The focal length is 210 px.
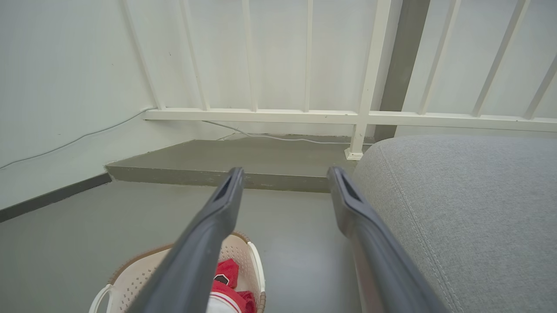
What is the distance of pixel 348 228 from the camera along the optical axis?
0.270 feet

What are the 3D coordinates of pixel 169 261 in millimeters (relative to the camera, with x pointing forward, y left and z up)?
(61, 32, -31)

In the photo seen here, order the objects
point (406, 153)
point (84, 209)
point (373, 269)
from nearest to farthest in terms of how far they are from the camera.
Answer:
point (373, 269)
point (406, 153)
point (84, 209)

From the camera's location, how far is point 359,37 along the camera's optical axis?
856 millimetres

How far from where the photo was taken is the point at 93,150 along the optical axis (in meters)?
0.813

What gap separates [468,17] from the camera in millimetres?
638

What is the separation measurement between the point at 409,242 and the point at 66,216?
104.8 cm

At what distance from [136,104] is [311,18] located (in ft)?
2.387

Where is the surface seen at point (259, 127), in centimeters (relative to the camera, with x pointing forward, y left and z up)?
(107.5, 9.8, 14.4)

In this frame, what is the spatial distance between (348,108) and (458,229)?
2.750 ft

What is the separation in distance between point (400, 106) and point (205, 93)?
82.2cm

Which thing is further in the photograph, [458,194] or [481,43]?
[481,43]

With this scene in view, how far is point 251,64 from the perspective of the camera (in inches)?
28.63

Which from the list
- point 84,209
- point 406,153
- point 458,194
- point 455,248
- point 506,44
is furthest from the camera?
point 84,209

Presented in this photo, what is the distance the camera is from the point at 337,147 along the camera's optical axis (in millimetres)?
939

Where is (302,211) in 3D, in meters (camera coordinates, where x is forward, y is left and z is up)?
(0.721, -0.079, -0.188)

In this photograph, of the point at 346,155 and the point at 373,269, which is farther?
the point at 346,155

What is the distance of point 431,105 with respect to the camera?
79.8 cm

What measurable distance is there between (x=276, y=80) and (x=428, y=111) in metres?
0.641

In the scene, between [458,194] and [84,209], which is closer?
[458,194]

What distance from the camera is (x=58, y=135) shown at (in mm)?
725

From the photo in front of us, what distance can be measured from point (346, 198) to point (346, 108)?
1.008 m

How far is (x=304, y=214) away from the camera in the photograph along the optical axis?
0.707m
